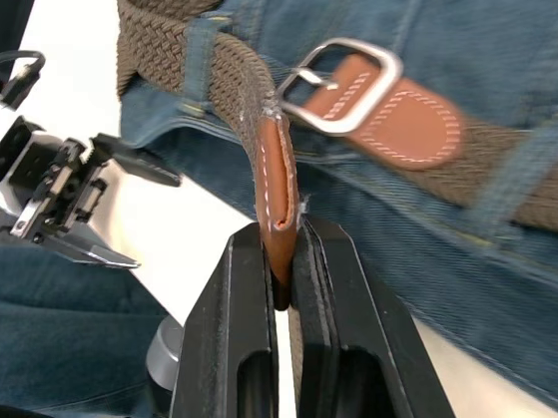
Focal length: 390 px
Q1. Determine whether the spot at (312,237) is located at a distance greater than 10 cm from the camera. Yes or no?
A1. No

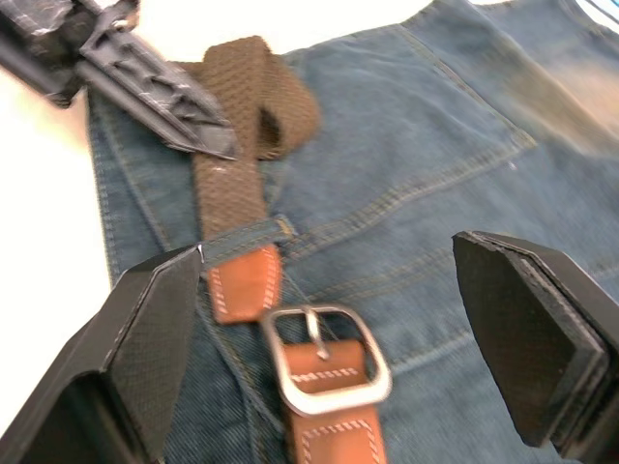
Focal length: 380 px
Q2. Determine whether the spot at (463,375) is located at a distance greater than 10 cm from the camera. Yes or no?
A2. Yes

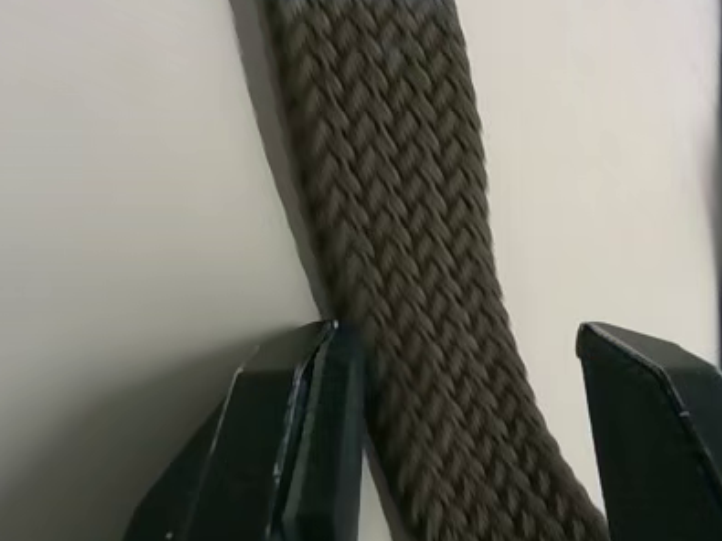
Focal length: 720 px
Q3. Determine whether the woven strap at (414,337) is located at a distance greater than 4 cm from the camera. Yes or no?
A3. Yes

